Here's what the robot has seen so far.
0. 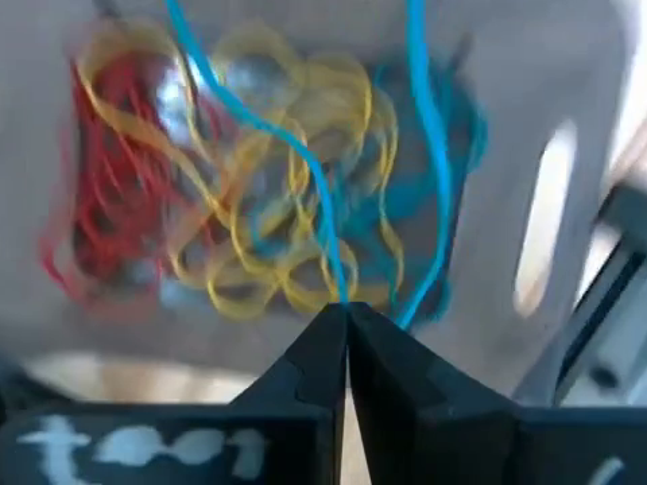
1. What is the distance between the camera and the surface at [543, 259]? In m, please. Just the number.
0.210
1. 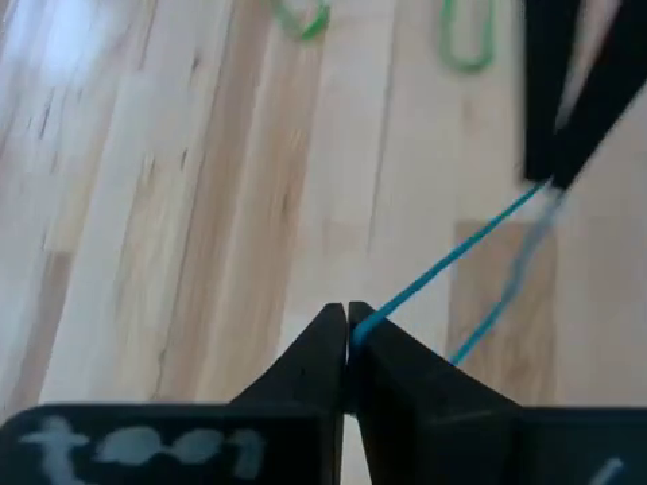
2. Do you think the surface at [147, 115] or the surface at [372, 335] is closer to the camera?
surface at [372, 335]
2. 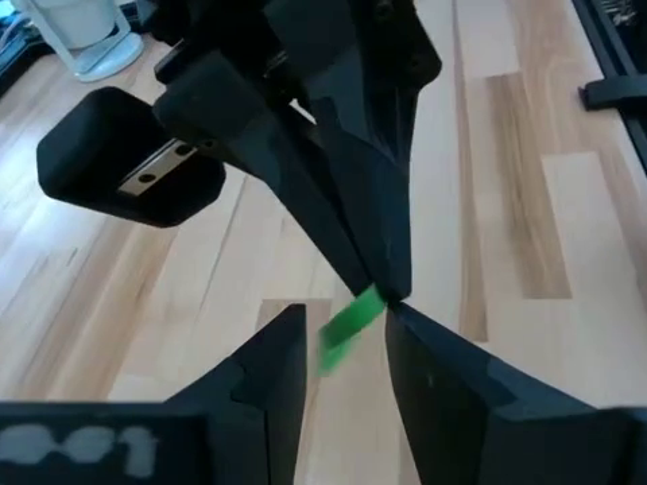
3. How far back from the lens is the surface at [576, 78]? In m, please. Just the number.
0.343
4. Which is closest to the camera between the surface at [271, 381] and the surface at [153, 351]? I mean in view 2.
surface at [271, 381]
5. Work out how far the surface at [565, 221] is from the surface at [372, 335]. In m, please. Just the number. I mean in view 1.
0.159
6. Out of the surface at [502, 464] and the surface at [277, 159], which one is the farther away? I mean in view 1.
surface at [277, 159]
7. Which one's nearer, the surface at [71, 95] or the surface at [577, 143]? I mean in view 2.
surface at [577, 143]
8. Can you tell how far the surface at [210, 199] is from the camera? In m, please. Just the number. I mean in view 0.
0.198
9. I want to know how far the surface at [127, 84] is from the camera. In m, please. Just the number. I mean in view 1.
0.341
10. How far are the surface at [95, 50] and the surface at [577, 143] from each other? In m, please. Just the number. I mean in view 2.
0.561
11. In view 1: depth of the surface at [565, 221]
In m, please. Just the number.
0.204
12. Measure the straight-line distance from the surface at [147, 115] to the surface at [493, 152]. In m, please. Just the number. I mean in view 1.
0.246
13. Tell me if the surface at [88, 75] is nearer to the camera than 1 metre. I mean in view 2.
Yes
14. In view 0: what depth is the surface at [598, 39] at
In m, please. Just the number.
0.196
